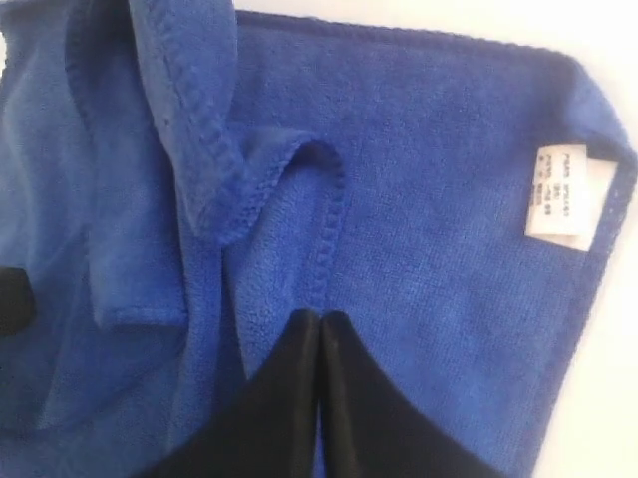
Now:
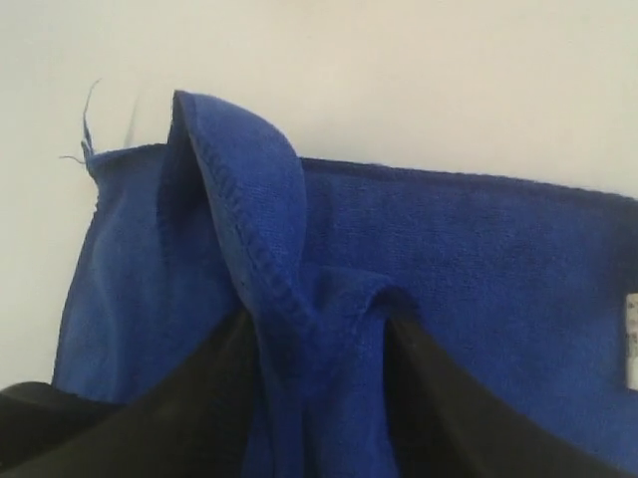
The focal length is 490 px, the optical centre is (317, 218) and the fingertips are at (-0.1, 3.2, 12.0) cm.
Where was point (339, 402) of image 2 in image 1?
[259, 254]
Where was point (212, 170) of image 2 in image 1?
out of view
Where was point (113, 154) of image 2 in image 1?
[21, 2]
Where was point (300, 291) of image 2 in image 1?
[228, 136]
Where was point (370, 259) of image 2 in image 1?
[299, 119]
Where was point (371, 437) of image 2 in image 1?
[287, 284]
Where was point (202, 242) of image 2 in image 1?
[120, 94]
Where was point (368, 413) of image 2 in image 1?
[287, 264]
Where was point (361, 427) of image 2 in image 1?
[280, 277]
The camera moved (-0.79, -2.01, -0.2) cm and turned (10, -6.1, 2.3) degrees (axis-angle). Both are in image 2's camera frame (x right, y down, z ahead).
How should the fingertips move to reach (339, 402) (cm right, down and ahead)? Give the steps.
Same point in image 1: (259, 254)
Lens distortion: small
Corrected for the turn = (259, 254) rotated by (-10, 6.1, -2.3) degrees = (314, 343)
Parallax in y = 343 - 402 = -59 px
Pixels from centre = 343 - 218 = 125 px
Depth = (focal length · move down - pixels from centre · move ahead) / parallax = (490 · (-2.01) - 125 · (-0.2)) / (-59) = (-984.9 - (-25)) / (-59) = -959.9 / (-59) = 16.3 cm
Right of the camera = (x - centre x) · depth / focal length = (339 - 317) · 16.3 / 490 = 0.7 cm
Down from the camera = (y - centre y) · depth / focal length = (402 - 218) · 16.3 / 490 = 6.1 cm
From the fingertips = (right, down, depth) - fingertips = (0.7, 6.1, 16.3) - (-0.1, 3.2, 12.0) = (0.8, 2.9, 4.3) cm
Between the fingers? no
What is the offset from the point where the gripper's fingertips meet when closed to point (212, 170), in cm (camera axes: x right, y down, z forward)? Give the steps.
Same point in image 1: out of view, so can't triangulate
Depth by eye ≈ 12.6 cm
Right of the camera = (x - centre x) · depth / focal length = (212 - 317) · 12.6 / 490 = -2.7 cm
Down from the camera = (y - centre y) · depth / focal length = (170 - 218) · 12.6 / 490 = -1.2 cm
From the fingertips = (right, down, depth) - fingertips = (-2.7, -1.2, 12.6) - (-0.1, 3.2, 12.0) = (-2.6, -4.4, 0.6) cm
Between the fingers? no
